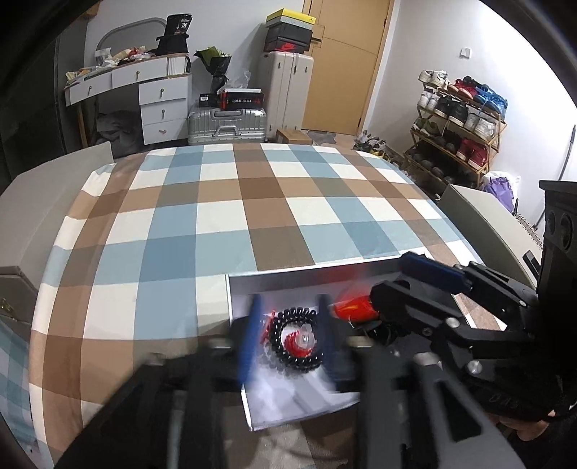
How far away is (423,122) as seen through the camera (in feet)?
3.995

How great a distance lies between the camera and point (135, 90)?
1.096m

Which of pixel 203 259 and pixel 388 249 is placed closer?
pixel 203 259

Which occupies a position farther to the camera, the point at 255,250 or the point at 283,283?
the point at 255,250

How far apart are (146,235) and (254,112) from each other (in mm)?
1181

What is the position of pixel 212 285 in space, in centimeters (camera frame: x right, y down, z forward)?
(-7.4, 3.7, 20.4)

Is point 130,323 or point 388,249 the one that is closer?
point 130,323

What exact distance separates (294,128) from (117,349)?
1656 millimetres

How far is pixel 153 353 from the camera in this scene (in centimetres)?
14.5

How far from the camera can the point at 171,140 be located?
126.0cm

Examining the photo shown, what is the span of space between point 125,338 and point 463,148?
165.2cm

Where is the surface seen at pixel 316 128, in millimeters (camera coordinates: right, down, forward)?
(277, -1209, 2045)

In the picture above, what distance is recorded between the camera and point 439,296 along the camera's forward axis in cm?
16.4

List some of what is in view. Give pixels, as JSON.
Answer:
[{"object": "shallow white open box", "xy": [252, 289]}, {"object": "black coiled spiral hair tie", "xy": [285, 355]}]

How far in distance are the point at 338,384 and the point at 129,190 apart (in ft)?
1.263

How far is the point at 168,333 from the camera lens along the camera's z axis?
161 mm

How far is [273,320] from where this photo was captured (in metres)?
0.171

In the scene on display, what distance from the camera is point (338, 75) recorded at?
5.345 ft
